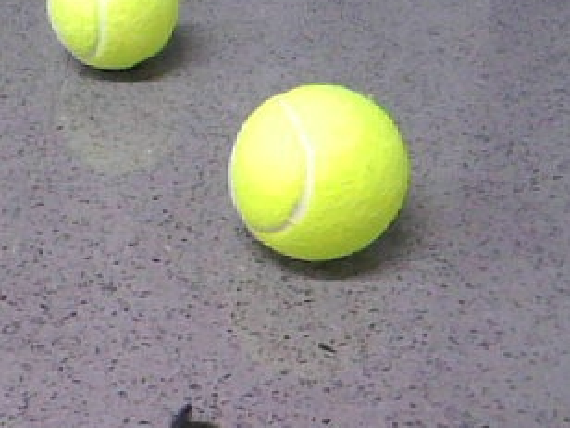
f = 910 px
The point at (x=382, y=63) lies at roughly 50.4 centimeters from the camera.
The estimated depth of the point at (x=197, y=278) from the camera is 35.2 centimeters.
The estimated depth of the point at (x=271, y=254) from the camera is 36.6 centimeters.
